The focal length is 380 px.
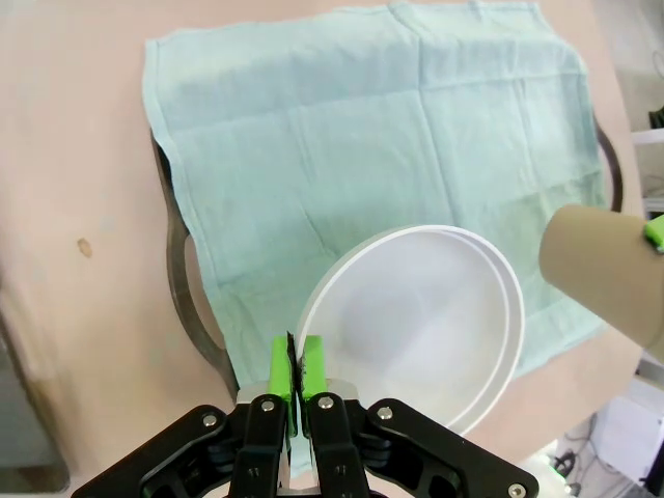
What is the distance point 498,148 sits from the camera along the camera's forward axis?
0.288m

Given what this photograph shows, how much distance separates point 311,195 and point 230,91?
0.092 meters

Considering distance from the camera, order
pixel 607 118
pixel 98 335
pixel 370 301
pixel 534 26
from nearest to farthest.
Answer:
pixel 370 301 → pixel 98 335 → pixel 534 26 → pixel 607 118

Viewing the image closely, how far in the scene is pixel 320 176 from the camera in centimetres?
26.2

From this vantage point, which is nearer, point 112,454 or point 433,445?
point 433,445

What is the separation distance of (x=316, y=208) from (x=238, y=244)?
0.061 metres

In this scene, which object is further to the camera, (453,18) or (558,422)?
(558,422)

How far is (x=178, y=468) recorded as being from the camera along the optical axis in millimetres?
85

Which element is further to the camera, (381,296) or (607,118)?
(607,118)

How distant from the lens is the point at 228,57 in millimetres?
225

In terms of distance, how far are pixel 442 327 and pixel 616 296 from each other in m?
0.105

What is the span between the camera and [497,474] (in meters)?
0.076

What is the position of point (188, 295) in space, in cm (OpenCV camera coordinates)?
(-8.8, 2.5, 23.3)

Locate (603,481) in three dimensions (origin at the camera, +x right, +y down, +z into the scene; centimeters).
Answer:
(193.8, 156.2, 174.0)

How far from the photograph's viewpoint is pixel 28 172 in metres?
0.227

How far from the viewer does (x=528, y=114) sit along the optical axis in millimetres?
290

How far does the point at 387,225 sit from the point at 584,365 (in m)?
0.310

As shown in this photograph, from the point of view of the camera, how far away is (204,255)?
24.3cm

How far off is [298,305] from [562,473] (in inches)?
90.64

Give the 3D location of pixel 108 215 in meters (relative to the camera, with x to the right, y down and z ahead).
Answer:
(-0.159, -0.031, 0.246)

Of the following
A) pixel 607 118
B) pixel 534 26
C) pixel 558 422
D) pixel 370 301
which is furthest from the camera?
pixel 558 422

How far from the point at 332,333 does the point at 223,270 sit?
109 millimetres

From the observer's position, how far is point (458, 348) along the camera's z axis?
18.6cm
